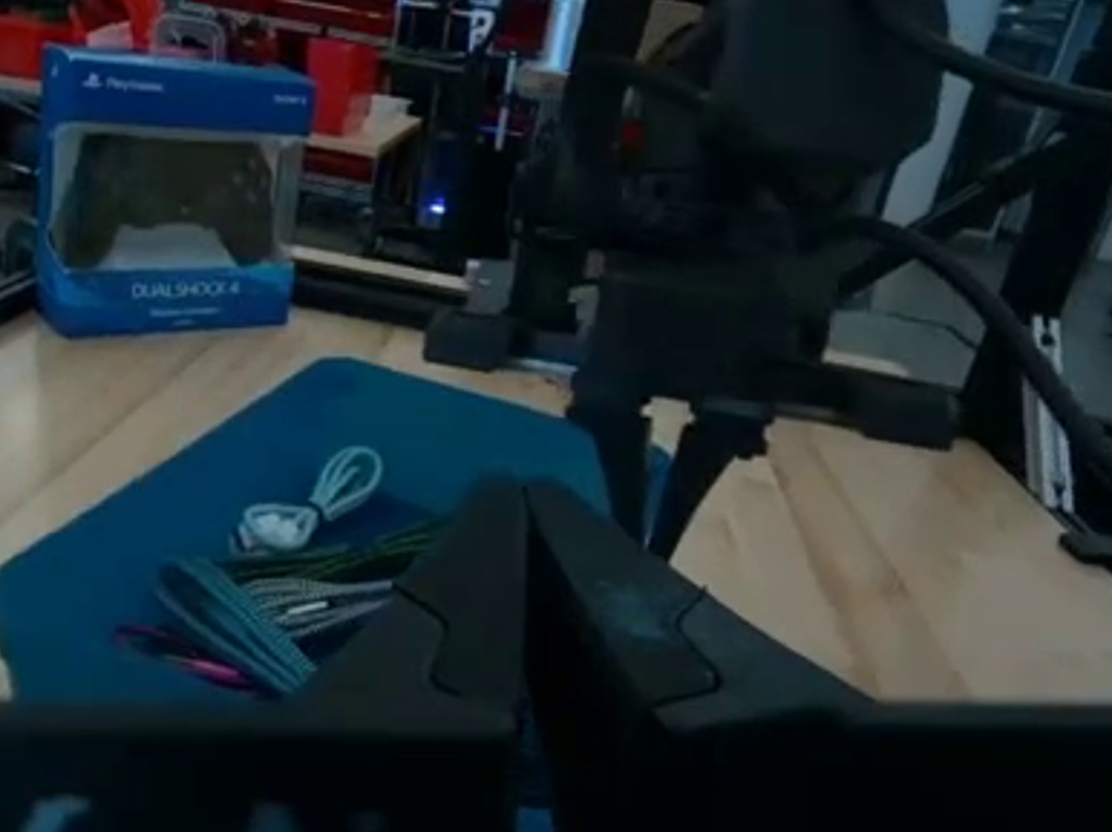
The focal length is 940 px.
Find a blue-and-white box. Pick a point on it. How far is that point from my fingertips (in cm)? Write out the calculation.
Where the fingertips would meet: pixel (531, 532), depth ≈ 11.0 cm
Blue-and-white box: pixel (171, 130), depth ≈ 61.1 cm
Forward = object depth − fingertip depth = 61.1 − 11.0 = 50.1 cm
Right of the fingertips ≈ -19.0 cm
Down from the fingertips ≈ -17.6 cm
Distance = √(forward² + right² + down²) = √(50.1² + (-19.0)² + (-17.6)²) = 56.4 cm
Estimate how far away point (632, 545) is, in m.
0.09
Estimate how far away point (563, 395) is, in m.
0.67
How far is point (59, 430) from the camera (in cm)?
49.7
